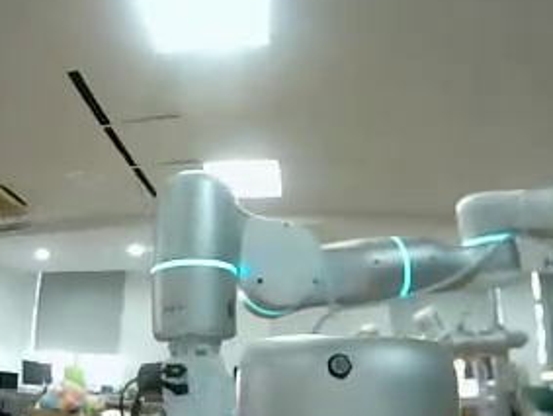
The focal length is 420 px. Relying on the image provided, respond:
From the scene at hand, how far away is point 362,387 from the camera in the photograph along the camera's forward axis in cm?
6.9

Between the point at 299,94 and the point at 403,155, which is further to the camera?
the point at 403,155

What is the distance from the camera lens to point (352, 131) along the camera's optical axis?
2851 millimetres

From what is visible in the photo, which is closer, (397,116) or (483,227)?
(483,227)

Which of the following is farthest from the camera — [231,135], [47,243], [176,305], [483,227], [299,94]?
[47,243]

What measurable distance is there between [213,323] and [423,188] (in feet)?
11.12

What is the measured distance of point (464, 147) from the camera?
286.8cm

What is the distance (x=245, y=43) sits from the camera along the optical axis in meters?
2.04

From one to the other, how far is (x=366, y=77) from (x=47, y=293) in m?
4.78

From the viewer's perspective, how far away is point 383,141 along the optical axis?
2.92 meters

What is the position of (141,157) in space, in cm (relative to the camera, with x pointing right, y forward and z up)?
(-107.3, 317.4, 43.4)

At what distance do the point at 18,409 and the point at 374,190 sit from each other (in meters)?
4.94

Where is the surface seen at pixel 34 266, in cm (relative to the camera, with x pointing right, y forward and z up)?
(-336.7, 497.9, -59.7)

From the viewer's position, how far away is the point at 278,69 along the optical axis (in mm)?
2315

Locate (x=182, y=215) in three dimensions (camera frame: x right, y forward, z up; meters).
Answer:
(-0.104, 0.454, -0.006)

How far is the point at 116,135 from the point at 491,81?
251.7 cm

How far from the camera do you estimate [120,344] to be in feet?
14.95

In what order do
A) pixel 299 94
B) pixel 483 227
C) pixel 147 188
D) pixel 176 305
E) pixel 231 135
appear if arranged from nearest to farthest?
pixel 176 305
pixel 483 227
pixel 299 94
pixel 231 135
pixel 147 188

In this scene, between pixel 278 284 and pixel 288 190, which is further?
pixel 288 190

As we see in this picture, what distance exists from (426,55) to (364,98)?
1.716ft

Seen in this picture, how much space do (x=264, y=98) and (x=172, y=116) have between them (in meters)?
0.64

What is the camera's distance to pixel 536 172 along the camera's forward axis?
300.5 cm

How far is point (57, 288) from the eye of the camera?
4.94 m
